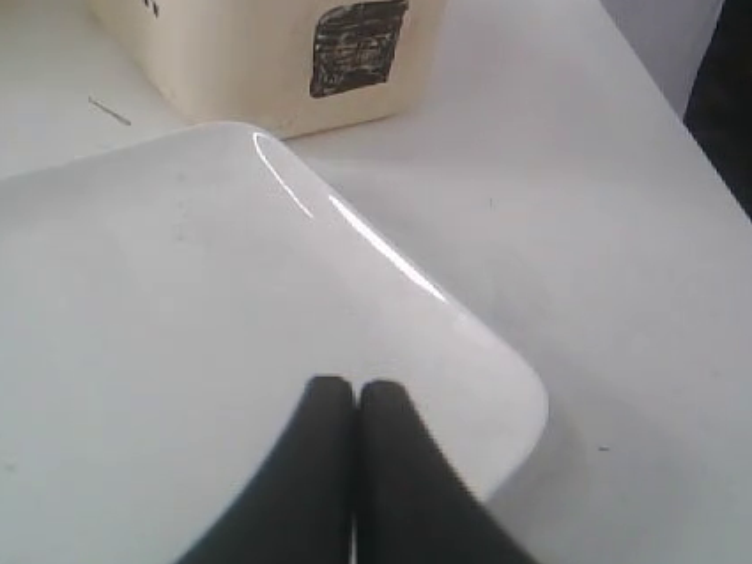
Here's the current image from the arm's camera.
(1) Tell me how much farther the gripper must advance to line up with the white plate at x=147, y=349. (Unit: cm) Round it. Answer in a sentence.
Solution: The white plate at x=147, y=349 lies ahead of the gripper tips, along the gripper axis, by 21 centimeters.
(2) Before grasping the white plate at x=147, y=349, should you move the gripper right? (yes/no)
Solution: No
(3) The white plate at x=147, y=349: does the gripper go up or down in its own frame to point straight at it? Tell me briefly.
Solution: The gripper should go down.
